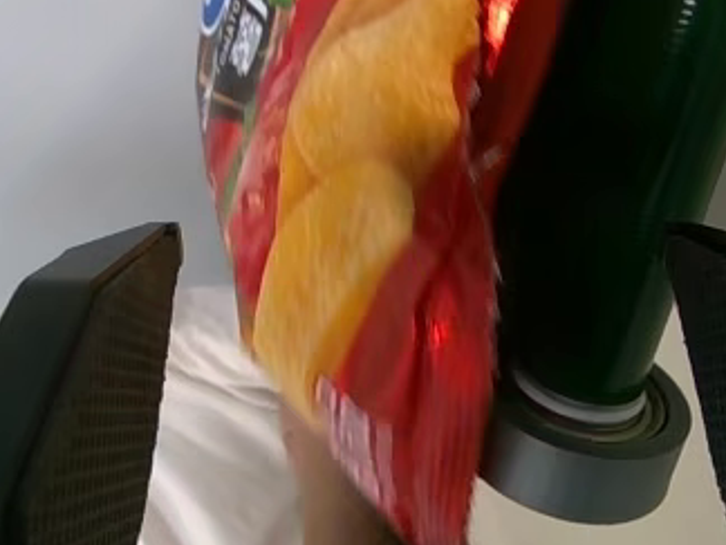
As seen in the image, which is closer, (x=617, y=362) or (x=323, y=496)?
(x=617, y=362)

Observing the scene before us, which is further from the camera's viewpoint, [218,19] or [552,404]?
[218,19]

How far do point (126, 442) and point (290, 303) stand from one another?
0.198 feet

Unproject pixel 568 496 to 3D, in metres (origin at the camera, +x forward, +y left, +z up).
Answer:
(0.128, -0.028, -0.031)

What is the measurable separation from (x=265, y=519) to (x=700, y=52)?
25.80 inches

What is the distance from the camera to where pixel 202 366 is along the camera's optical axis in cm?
81.7

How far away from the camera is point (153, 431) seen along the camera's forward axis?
0.096m

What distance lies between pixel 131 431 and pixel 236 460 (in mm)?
690

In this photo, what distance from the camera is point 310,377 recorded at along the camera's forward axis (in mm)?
137

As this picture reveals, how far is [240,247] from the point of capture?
0.174 m

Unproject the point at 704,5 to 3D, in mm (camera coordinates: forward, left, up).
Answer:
(102, -40, 31)

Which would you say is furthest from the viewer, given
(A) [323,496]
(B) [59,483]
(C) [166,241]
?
(A) [323,496]

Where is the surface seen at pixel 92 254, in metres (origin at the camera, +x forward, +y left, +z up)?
(0.089, 0.027, 0.002)

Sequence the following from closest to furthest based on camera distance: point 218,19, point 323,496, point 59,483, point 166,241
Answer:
point 59,483
point 166,241
point 218,19
point 323,496

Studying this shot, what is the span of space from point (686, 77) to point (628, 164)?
0.013 meters

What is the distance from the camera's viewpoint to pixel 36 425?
65mm

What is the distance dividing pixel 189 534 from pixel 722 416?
0.664m

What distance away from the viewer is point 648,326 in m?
0.125

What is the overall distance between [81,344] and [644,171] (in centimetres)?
7.4

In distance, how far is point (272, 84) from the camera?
17.1 cm

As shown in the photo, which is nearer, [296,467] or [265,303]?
[265,303]

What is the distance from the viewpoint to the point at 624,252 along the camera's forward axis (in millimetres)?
119

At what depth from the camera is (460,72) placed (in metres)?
0.098
